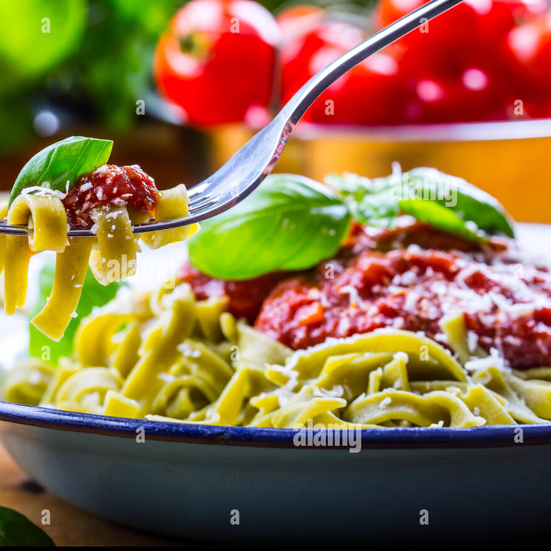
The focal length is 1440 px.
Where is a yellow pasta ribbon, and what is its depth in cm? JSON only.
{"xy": [65, 289], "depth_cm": 32.4}
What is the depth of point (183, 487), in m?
0.323
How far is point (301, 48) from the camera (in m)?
0.584
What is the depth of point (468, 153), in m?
0.509
